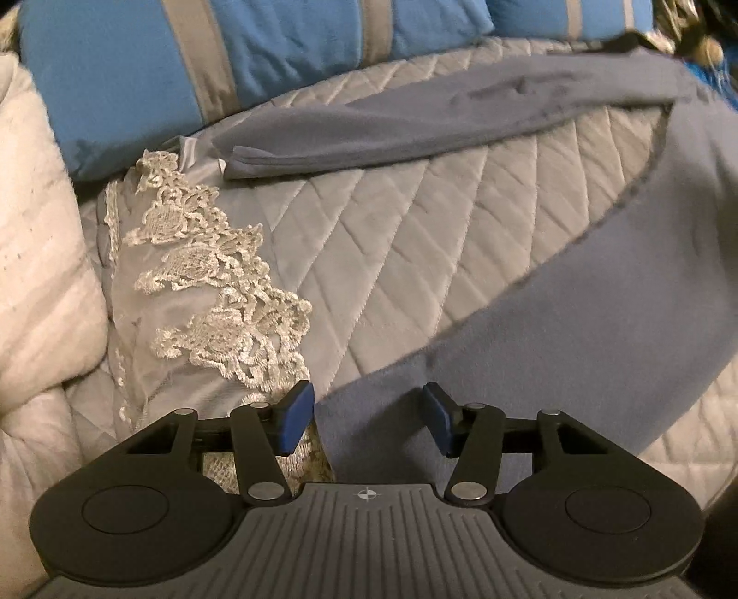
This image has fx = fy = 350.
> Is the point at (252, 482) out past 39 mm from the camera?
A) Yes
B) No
A
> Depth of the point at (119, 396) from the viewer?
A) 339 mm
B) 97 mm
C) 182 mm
C
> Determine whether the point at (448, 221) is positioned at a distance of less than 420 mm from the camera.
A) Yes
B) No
A
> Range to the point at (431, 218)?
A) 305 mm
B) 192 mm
B
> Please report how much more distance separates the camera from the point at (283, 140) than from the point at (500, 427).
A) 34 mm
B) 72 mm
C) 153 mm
C
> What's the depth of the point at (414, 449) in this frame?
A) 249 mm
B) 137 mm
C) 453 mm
B
